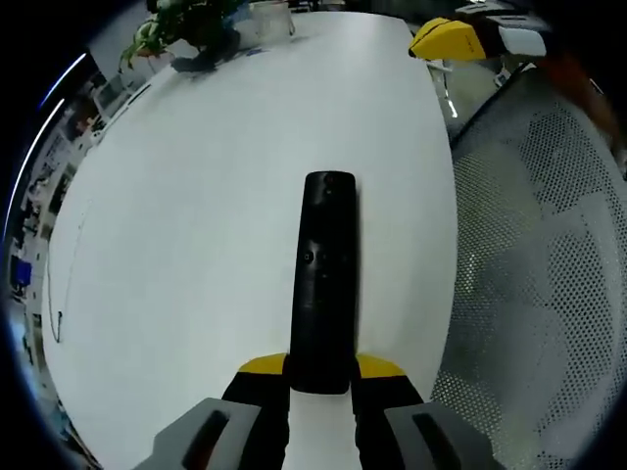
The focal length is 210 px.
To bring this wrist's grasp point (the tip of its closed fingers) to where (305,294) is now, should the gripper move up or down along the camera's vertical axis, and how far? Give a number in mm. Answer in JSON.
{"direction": "up", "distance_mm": 24}

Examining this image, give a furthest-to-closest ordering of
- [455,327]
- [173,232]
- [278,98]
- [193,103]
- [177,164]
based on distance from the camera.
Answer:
[193,103] → [278,98] → [177,164] → [173,232] → [455,327]

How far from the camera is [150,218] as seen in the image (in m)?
0.17

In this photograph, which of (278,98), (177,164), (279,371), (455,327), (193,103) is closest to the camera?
(279,371)

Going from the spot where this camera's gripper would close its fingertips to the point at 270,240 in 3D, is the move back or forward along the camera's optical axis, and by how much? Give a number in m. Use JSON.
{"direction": "forward", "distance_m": 0.027}

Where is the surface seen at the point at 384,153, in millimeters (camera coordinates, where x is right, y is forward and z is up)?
(56, 171, 90)

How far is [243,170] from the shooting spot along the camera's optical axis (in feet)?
0.57

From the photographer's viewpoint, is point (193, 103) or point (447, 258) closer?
point (447, 258)

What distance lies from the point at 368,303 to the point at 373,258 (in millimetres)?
32

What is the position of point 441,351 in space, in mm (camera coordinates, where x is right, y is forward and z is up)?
(85, 120, -73)

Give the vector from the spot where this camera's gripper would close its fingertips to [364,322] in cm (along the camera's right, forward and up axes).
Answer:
(3.0, 0.7, 0.2)

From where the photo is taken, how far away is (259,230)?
15.5 centimetres

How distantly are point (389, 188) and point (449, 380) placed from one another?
162 mm

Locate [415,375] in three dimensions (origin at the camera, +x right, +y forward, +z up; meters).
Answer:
(0.065, 0.117, -0.088)

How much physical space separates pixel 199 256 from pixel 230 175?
0.262 ft

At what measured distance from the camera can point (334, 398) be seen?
0.12m

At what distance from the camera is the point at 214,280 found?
5.69 inches

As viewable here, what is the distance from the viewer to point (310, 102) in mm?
200

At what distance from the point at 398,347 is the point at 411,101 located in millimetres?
276

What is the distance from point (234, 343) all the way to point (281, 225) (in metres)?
0.10

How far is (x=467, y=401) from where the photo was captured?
10.2cm

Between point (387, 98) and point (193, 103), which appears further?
point (193, 103)

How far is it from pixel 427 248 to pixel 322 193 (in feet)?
0.28

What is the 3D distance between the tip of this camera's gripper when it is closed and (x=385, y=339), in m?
0.04

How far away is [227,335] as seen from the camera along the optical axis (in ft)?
0.43

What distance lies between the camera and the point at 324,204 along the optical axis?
0.442 ft
